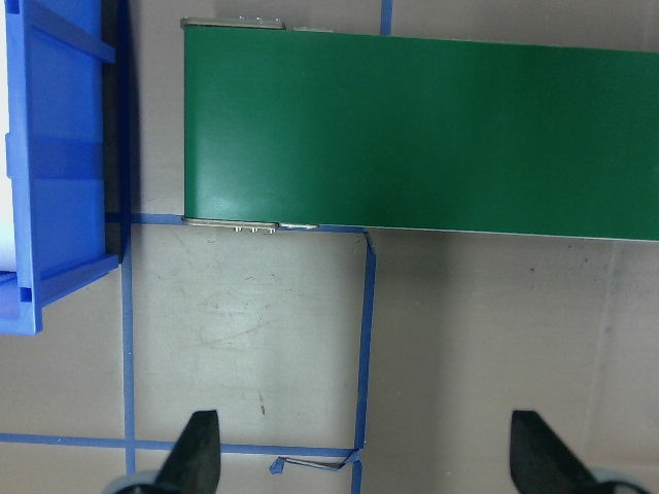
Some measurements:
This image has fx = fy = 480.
Measured from the camera, the closer of the point at x=316, y=45 and the point at x=231, y=442 is the point at x=316, y=45.
The depth of the point at x=446, y=161 is 38.7 cm.
The range from the camera to the point at x=573, y=328 is 48.4 cm.
In the real scene, the point at x=231, y=442 and the point at x=316, y=45 are separated by 39.5 cm, point to point.
The camera is separated from the point at x=100, y=332 by 48.2 cm.
From the lens, the point at x=431, y=457 is about 50.6 cm away.
